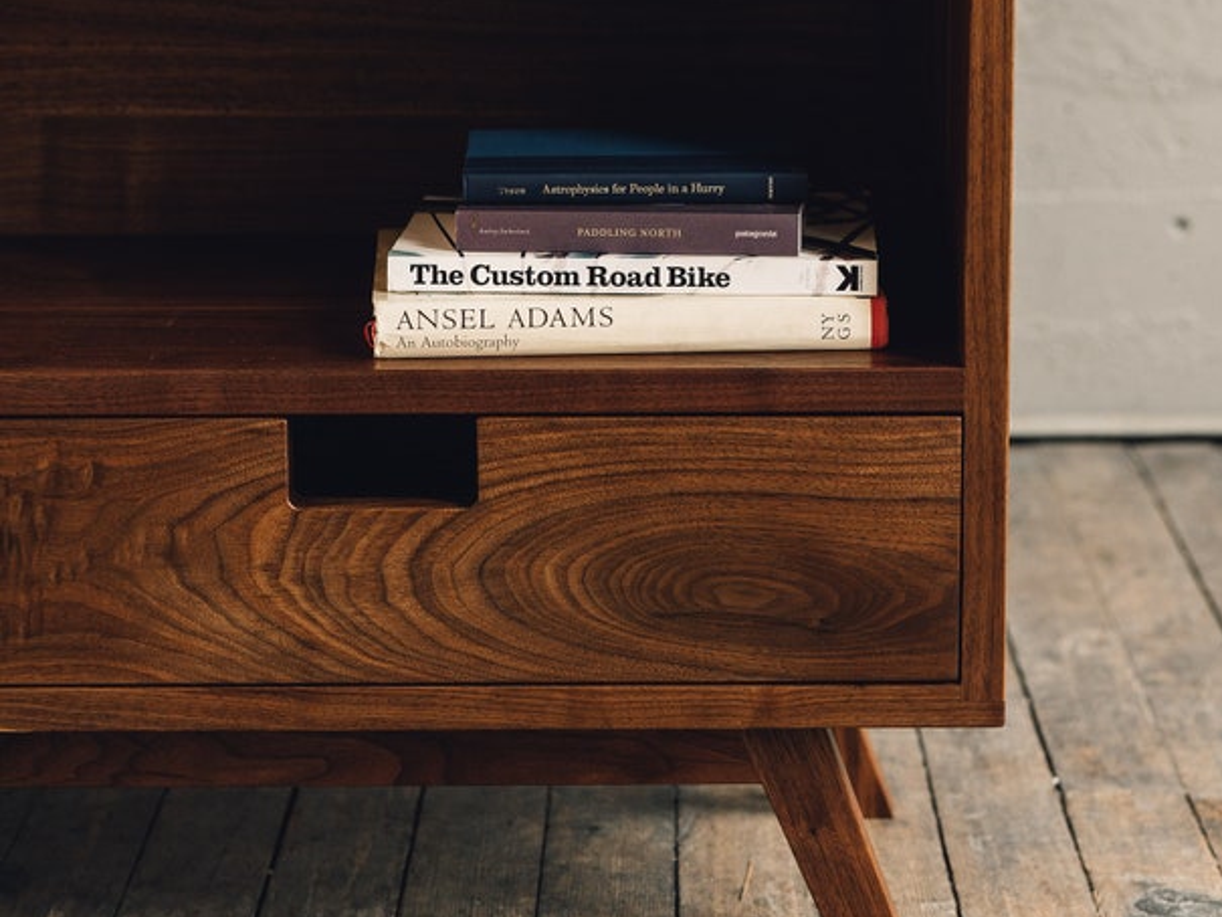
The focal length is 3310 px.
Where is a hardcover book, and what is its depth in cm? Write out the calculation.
Position in the image: (615, 324)
Edges: (372, 320), (885, 324)
Span in pixels = sqrt((885 - 372)^2 + (324 - 320)^2) = 513 px
True span ≈ 26.9 cm
Depth = focal length * true span / span in pixels = 3310 * 26.9 / 513 = 173.6 cm
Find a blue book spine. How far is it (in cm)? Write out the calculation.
Position in the image: (617, 172)
Edges: (463, 164), (806, 184)
Span in pixels = sqrt((806 - 463)^2 + (184 - 164)^2) = 344 px
True span ≈ 18.3 cm
Depth = focal length * true span / span in pixels = 3310 * 18.3 / 344 = 176.1 cm
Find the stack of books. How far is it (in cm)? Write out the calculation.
Position in the image: (625, 253)
Edges: (378, 257), (875, 253)
Span in pixels = sqrt((875 - 378)^2 + (257 - 253)^2) = 497 px
True span ≈ 26.2 cm
Depth = focal length * true span / span in pixels = 3310 * 26.2 / 497 = 174.5 cm
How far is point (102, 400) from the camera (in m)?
1.707
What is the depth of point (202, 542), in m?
1.723
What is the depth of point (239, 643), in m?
1.734
